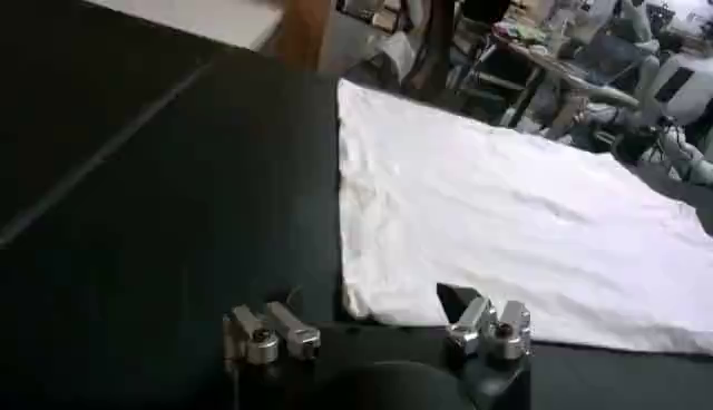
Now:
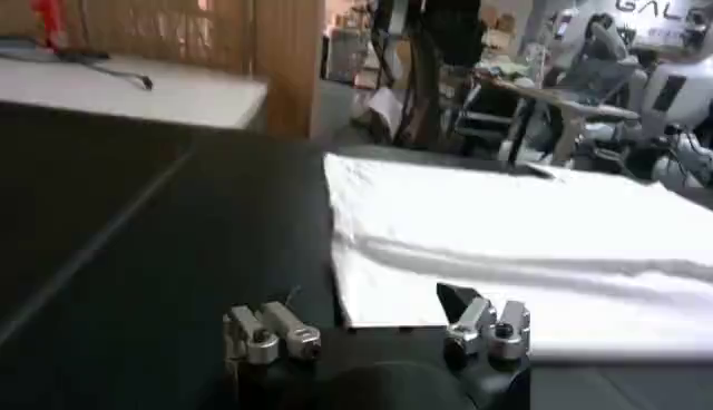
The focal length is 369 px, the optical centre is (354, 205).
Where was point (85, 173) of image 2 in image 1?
[119, 66]
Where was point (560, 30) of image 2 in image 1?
[590, 1]
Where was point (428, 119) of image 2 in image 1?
[436, 72]
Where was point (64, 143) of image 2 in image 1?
[97, 36]
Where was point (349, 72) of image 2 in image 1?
[368, 9]
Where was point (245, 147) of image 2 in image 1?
[257, 67]
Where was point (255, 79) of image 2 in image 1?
[273, 1]
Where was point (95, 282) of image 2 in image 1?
[136, 151]
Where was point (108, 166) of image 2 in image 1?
[138, 64]
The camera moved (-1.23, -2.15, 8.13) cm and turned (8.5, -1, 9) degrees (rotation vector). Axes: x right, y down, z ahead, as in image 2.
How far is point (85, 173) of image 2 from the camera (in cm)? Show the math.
Match in image 1: (119, 66)
Lens distortion: small
With the camera's turn undone = (119, 66) rotated by (-8.5, 1, -9) degrees = (122, 162)
Parallax in x = 122 - 85 = 37 px
Pixels from centre = 122 - 354 = -232 px
Depth = (focal length × move right - pixels from centre × move ahead) / parallax = (369 × (-1.23) - (-232) × 8.13) / 37 = (-453.87 - (-1886.16)) / 37 = 1432.29 / 37 = 38.7 cm
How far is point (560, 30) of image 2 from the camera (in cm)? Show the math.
Match in image 1: (590, 1)
Lens distortion: small
With the camera's turn undone = (590, 1) rotated by (-8.5, 1, -9) degrees = (553, 34)
Parallax in x = 553 - 560 = -7 px, too small to triangulate
Depth ≈ 272.0 cm
